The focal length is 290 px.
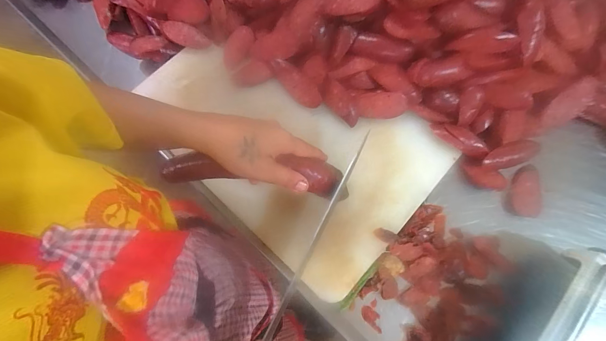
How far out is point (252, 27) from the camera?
1.512 ft

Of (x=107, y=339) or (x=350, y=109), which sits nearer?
(x=107, y=339)

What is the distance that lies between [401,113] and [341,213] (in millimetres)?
175

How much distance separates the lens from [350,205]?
39.7cm

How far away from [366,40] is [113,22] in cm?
45.3

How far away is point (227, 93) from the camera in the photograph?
0.465m

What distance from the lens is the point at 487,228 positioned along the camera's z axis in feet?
1.345

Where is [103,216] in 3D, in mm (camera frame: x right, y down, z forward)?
(-137, 31, 202)

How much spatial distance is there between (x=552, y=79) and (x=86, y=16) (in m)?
0.816

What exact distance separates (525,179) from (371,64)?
0.278 m

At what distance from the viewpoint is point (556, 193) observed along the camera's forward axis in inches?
16.73

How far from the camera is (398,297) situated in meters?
0.381

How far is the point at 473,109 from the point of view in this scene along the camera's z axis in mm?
422

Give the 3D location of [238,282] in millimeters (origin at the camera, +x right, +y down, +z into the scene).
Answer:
(-81, 140, 366)

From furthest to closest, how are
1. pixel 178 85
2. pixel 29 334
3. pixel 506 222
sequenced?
pixel 178 85
pixel 506 222
pixel 29 334

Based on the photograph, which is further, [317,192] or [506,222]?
[506,222]

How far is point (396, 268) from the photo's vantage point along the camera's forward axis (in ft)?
1.284

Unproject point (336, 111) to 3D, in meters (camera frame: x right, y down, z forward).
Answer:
(0.049, -0.087, 0.434)

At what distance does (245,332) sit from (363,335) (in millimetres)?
147

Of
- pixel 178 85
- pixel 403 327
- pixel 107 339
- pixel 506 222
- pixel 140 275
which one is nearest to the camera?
pixel 107 339

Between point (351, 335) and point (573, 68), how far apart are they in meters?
0.490

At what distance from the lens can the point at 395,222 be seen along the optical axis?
1.269 feet
